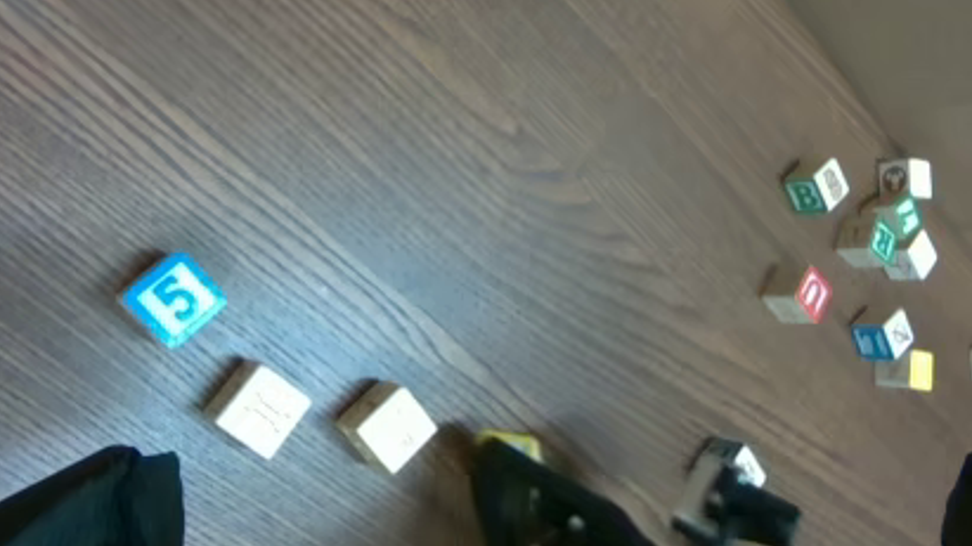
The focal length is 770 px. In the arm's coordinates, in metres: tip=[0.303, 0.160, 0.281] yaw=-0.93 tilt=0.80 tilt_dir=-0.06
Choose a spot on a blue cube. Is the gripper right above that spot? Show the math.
Blue cube: at (169, 299)
Spot straight below the gripper: (162, 361)
Offset right in the image ≈ -0.003 m
Offset up in the image ≈ 0.027 m
Image right, in the arm's axes = (cos(yaw), sin(yaw)) = (cos(-0.93), sin(-0.93)) = (0.598, -0.802)
Image up, in the arm's axes = (-sin(yaw), cos(yaw)) = (0.802, 0.598)
Move = offset right × image right + offset up × image up = -0.003 × (0.598, -0.802) + 0.027 × (0.802, 0.598) = (0.020, 0.019) m
Goal = tip + move = (0.303, 0.160) + (0.020, 0.019) = (0.323, 0.179) m
Distance to move = √(0.020² + 0.019²) = 0.028 m
Lined up (within 0.02 m)? 0.028 ≥ 0.02, so no
